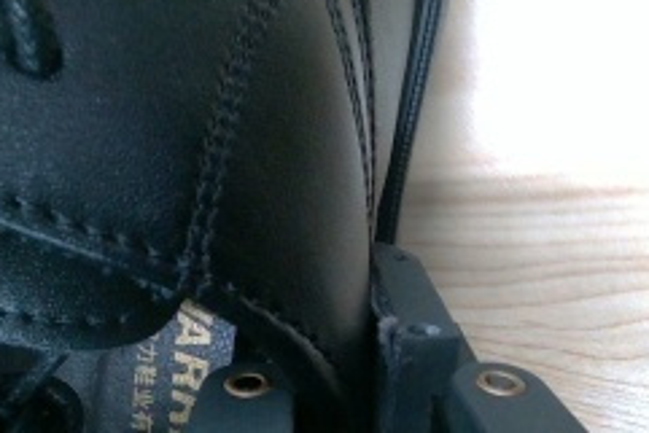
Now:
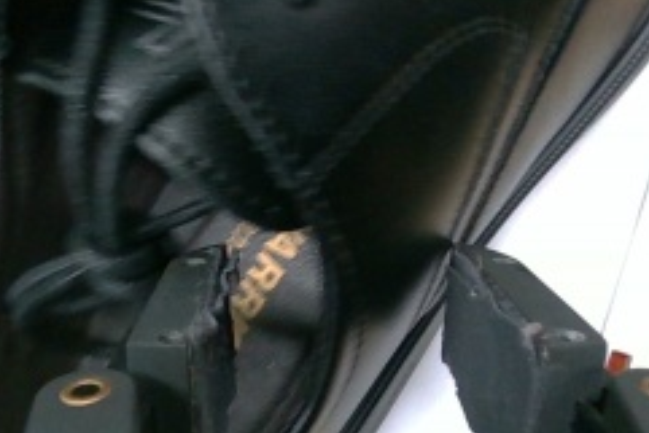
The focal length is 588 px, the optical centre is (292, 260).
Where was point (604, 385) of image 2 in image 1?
on the gripper
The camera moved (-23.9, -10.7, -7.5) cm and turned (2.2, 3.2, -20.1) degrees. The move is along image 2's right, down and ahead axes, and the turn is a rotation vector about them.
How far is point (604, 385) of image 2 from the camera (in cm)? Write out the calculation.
In image 1: it moves with the camera, so can't triangulate
Depth ≈ 7.6 cm
